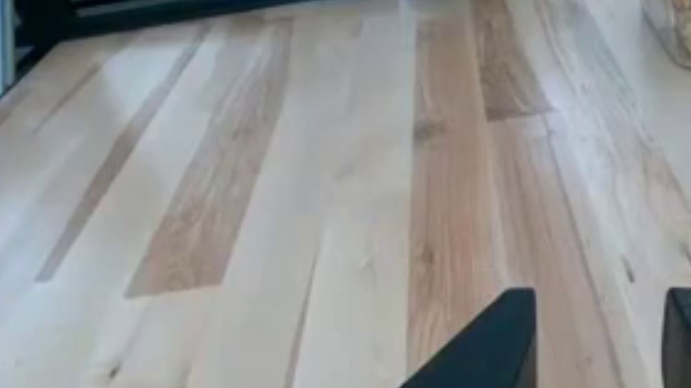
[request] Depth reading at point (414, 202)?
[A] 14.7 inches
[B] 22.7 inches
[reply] A
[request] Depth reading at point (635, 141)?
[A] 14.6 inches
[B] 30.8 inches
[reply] A
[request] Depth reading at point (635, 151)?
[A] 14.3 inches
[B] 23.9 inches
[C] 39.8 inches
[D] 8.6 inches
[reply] A
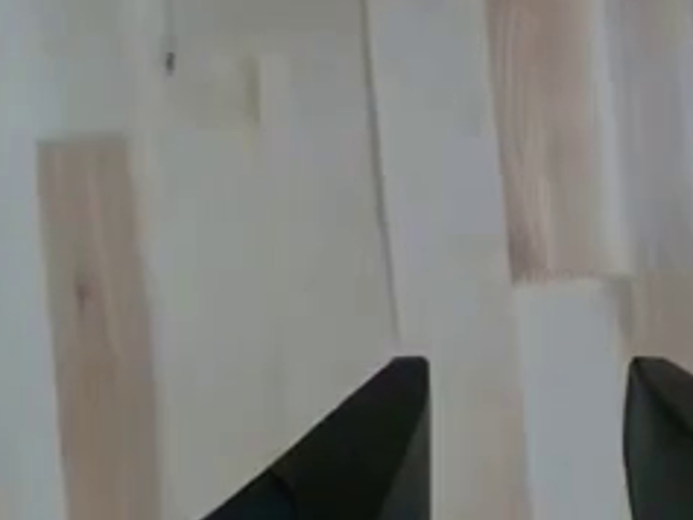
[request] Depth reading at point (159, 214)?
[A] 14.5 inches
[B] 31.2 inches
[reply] A
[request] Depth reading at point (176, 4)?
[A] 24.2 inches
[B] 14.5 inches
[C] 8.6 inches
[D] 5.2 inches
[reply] B
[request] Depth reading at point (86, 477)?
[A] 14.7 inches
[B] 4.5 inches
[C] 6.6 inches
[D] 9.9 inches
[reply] A
